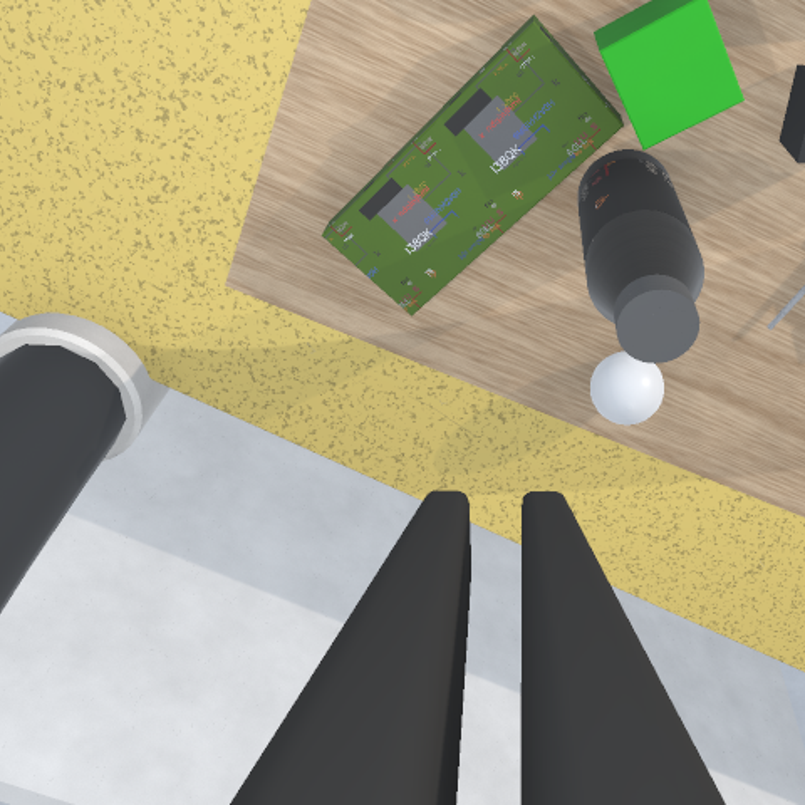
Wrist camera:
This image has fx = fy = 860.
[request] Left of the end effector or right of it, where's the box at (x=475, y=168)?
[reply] Left
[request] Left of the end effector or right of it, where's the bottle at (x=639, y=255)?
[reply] Right
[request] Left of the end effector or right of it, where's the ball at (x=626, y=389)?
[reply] Right
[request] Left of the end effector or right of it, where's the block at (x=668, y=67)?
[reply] Right
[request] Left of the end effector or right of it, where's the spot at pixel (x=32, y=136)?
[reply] Left
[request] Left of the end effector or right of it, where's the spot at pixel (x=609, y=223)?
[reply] Right
